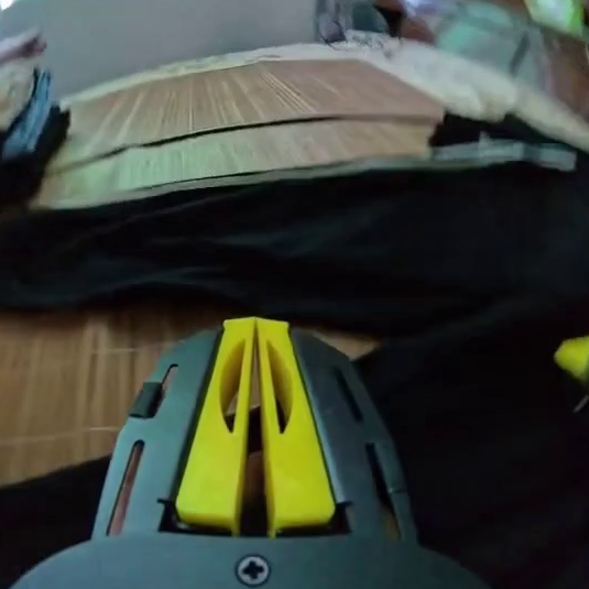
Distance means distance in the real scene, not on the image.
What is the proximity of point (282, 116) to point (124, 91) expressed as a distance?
0.723 metres

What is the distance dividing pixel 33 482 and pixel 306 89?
0.852 m

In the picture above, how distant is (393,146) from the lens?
457 millimetres

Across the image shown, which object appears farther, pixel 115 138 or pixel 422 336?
pixel 115 138

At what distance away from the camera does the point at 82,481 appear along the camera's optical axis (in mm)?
143

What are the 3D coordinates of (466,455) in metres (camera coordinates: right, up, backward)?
(0.119, -0.103, -0.173)

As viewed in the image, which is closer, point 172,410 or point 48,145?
point 172,410

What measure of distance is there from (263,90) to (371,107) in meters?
0.265

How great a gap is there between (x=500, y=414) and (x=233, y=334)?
203mm

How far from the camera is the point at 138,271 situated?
10.78 inches

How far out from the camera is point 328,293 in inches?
10.25

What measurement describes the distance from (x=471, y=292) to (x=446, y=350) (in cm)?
7.9

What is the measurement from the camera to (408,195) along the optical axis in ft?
1.165

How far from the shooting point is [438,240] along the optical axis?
0.304m

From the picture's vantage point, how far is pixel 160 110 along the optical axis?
0.618 m

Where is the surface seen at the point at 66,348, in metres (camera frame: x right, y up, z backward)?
(-0.199, -0.043, -0.220)

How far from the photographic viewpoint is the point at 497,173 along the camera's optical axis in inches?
14.85

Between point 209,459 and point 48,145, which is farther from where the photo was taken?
point 48,145

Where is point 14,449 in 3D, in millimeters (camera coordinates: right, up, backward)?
(-219, -119, -157)

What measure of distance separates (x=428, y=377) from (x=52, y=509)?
0.275 meters

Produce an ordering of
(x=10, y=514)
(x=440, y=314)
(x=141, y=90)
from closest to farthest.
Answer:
1. (x=10, y=514)
2. (x=440, y=314)
3. (x=141, y=90)

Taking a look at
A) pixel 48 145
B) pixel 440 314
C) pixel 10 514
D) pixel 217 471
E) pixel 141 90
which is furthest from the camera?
pixel 141 90

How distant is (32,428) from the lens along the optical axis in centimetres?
17.1
